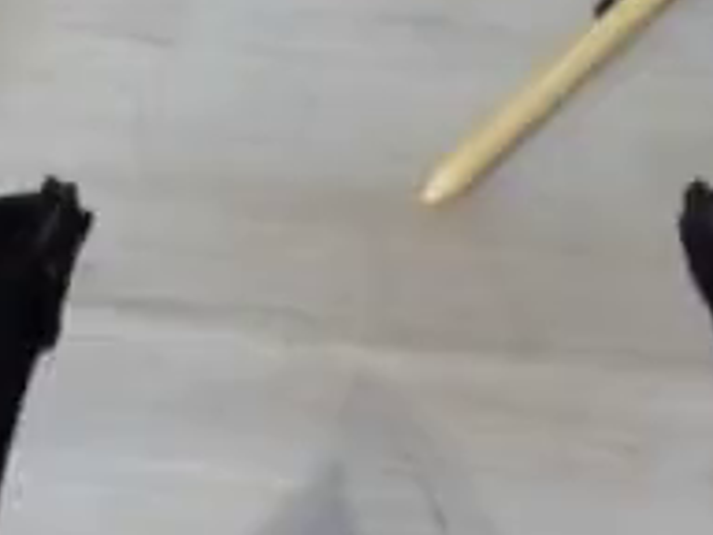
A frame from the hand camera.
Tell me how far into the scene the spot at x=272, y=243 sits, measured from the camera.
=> 39.2 centimeters or so.
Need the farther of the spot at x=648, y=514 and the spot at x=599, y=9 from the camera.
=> The spot at x=599, y=9, I'd say.
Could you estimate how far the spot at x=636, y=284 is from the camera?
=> Maybe 37.9 centimeters.
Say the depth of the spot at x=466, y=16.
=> 41.7 centimeters, roughly.
